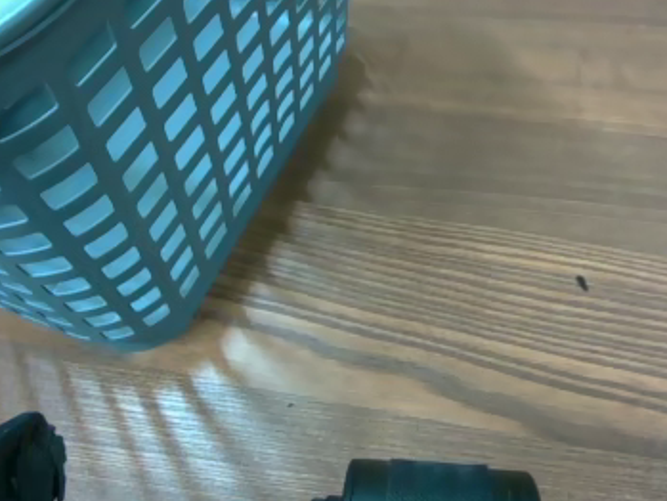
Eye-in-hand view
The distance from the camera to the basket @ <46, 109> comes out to 24.1 centimetres.
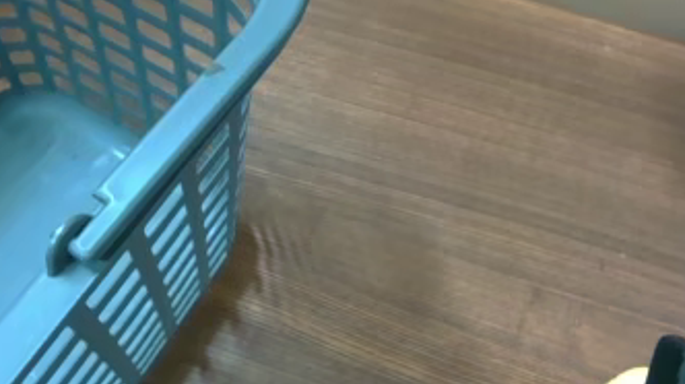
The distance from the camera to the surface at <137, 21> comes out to 38.3 centimetres.
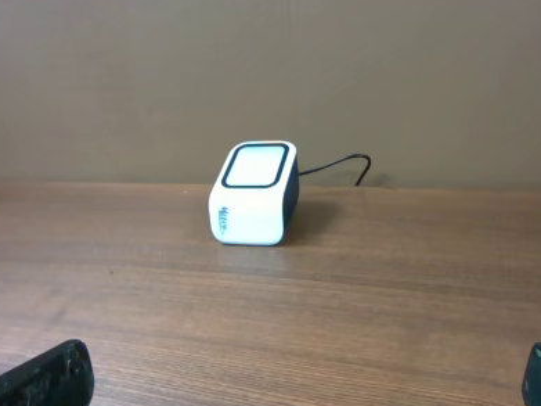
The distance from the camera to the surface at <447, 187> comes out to 61.6 centimetres.
